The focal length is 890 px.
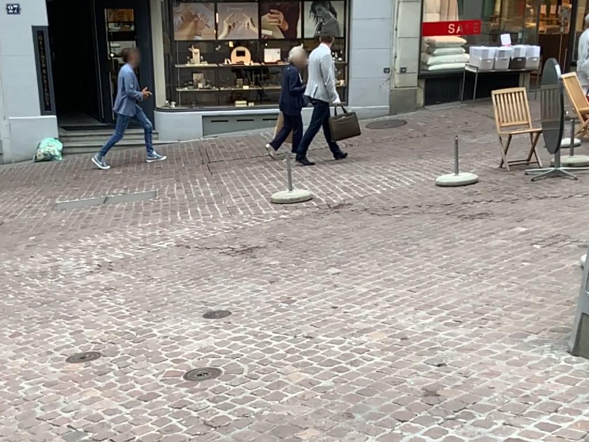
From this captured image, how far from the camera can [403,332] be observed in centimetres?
479

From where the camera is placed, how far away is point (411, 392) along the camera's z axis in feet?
12.9

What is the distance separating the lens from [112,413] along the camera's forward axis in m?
4.06

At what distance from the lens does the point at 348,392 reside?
4023mm

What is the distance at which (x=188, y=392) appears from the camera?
4240 mm
